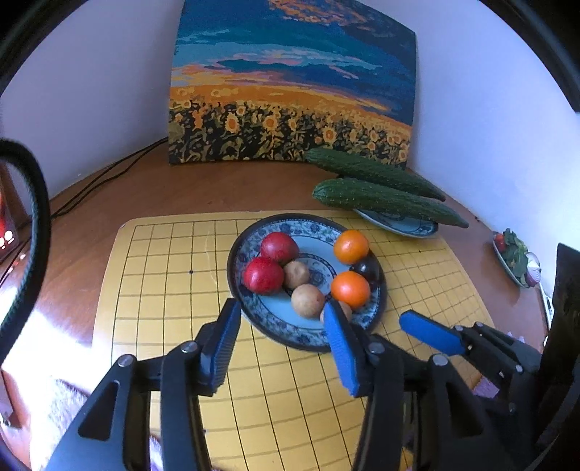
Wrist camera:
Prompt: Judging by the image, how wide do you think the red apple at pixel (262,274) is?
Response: 3.1 centimeters.

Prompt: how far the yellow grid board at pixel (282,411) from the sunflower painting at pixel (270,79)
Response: 41.4 centimeters.

